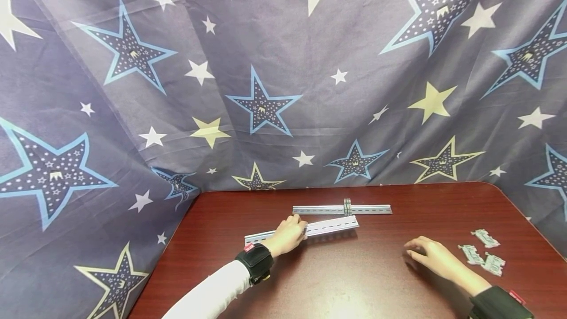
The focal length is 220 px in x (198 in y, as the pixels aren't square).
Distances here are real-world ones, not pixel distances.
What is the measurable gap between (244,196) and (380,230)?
0.462 metres

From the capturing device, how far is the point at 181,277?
0.571m

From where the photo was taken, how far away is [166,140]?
61.7cm

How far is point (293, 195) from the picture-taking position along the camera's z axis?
762 millimetres

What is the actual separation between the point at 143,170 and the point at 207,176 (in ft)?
0.816

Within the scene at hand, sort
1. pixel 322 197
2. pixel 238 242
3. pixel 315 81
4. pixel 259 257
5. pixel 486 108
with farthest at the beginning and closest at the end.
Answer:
pixel 322 197, pixel 238 242, pixel 486 108, pixel 315 81, pixel 259 257

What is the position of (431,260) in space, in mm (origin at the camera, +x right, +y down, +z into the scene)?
(274, 222, 429)

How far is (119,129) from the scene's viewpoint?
1.771 feet

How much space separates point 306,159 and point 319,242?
254 millimetres

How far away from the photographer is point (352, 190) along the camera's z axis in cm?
74.7

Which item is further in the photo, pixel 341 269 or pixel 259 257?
pixel 341 269

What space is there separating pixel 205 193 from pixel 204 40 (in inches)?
22.65

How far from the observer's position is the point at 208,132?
62.0cm

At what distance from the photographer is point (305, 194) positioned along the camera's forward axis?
76.3 centimetres

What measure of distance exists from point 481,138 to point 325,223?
1.598 feet

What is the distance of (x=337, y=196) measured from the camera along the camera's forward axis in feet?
2.423

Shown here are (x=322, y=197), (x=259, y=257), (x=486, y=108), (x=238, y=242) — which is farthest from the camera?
(x=322, y=197)

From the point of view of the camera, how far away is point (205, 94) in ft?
1.777

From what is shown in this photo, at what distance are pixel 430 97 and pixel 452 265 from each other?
407mm

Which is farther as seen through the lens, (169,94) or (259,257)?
(169,94)

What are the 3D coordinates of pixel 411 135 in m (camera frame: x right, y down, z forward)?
(0.322, -0.074, 0.590)

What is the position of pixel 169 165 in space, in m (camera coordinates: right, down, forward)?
(-0.377, 0.020, 0.660)

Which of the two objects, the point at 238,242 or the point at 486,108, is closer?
the point at 486,108
